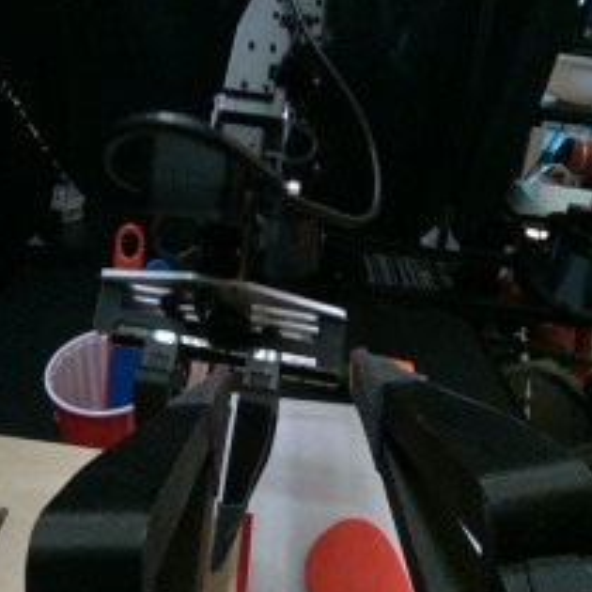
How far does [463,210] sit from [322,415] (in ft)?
1.91

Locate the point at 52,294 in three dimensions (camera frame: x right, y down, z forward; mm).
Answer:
(-375, -2, 662)

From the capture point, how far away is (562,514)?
0.237 ft

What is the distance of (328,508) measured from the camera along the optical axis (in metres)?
0.41

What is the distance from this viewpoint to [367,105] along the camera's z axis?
34.44 inches

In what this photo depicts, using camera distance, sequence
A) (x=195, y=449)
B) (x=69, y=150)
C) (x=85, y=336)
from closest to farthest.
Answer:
(x=195, y=449), (x=85, y=336), (x=69, y=150)

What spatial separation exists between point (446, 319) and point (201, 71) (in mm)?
561

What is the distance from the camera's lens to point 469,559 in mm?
103

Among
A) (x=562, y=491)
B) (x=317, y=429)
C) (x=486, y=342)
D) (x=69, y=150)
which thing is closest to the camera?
(x=562, y=491)

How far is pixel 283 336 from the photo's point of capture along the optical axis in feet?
0.82

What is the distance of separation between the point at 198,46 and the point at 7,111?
33.6 centimetres

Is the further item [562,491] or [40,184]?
[40,184]

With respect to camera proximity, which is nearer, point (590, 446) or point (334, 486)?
point (334, 486)

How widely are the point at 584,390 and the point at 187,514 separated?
3.477ft

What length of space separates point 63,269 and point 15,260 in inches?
2.97

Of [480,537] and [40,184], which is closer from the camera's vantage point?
[480,537]

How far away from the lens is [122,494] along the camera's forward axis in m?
0.08

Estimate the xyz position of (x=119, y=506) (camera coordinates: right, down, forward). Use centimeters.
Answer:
(-3.0, 2.7, 7.3)

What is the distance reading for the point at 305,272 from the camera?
2.311ft

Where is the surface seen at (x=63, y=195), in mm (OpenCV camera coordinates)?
(-460, -149, 853)

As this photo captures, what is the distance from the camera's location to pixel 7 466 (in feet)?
0.98

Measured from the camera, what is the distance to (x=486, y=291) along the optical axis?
890 mm

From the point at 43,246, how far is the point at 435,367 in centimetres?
65.8
